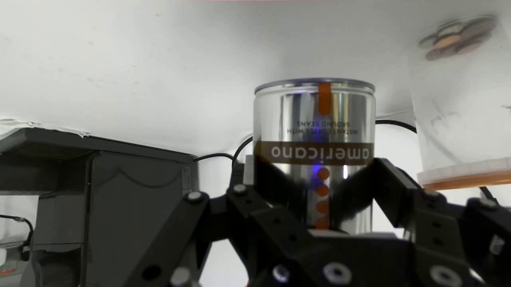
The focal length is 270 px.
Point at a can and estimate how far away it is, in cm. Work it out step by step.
Position in the image: (314, 112)
Opposite edges: (253, 153), (373, 157)
Size in pixels = sqrt((373 - 253)^2 + (157 - 153)^2) = 120 px
Actual size: about 6.7 cm
Depth = focal length * actual size / size in pixels = 270 * 6.7 / 120 = 15.1 cm
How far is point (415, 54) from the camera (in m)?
0.263
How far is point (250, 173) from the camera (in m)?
0.143
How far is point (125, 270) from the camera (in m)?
0.438
